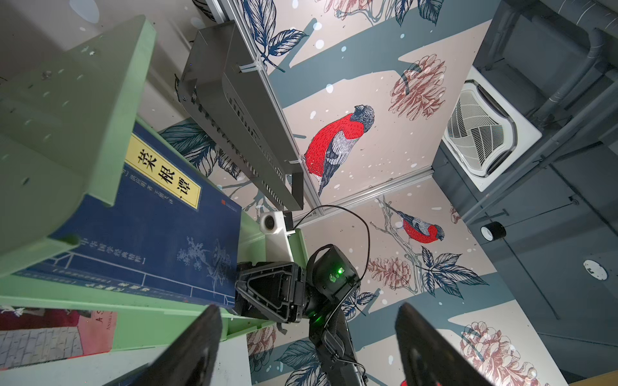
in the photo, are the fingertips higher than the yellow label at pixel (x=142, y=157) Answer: Nope.
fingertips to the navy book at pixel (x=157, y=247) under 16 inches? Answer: Yep.
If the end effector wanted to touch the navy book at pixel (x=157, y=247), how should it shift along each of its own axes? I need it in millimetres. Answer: Go 136 millimetres left, 45 millimetres down and 90 millimetres forward.
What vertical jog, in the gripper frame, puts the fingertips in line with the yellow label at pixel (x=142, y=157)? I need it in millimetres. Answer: It's 21 millimetres up in the gripper's frame.
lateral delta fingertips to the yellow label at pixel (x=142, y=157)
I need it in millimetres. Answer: Roughly 154 millimetres left.
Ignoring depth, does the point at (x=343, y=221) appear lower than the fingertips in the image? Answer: Nope.
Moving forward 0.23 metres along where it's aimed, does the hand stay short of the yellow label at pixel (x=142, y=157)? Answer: Nope.
